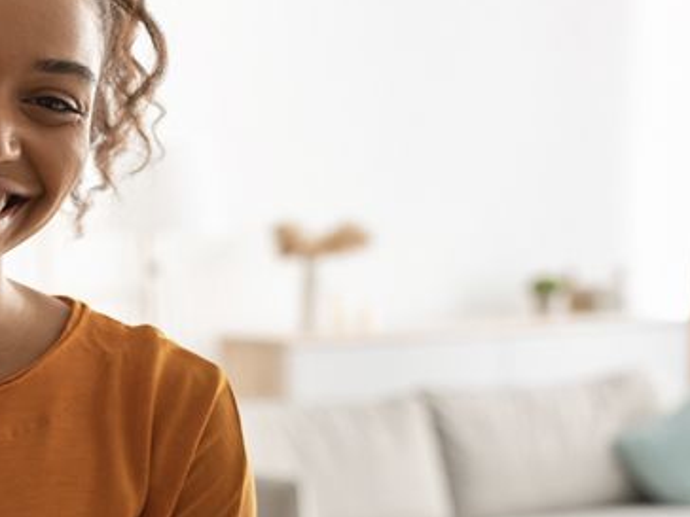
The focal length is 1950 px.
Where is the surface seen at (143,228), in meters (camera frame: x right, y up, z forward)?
(-0.53, 0.08, 5.06)

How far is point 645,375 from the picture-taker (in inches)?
233

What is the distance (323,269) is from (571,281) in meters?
1.09

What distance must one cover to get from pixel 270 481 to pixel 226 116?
219 centimetres

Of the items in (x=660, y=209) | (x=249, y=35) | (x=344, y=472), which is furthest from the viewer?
(x=660, y=209)

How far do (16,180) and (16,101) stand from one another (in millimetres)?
52

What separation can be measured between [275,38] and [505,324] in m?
1.24

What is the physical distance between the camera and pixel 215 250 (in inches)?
227

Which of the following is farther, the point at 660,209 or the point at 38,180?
the point at 660,209

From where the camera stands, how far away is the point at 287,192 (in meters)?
5.98

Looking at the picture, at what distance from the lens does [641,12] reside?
23.3ft

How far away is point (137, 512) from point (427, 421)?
3.96 m

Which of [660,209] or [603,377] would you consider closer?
[603,377]

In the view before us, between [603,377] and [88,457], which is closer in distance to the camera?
[88,457]

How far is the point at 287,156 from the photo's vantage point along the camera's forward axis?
5966 mm

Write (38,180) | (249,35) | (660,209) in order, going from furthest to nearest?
(660,209) > (249,35) > (38,180)

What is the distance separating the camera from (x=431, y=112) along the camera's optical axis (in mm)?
6420

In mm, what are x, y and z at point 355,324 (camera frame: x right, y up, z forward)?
(31, -201, 5891)

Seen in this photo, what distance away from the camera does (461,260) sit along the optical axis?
21.6 ft

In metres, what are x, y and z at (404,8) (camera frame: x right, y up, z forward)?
(0.19, 0.81, 6.28)

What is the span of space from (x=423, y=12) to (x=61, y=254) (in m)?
1.66

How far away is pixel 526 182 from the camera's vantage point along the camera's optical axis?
6.80 meters

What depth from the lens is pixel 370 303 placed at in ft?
20.6
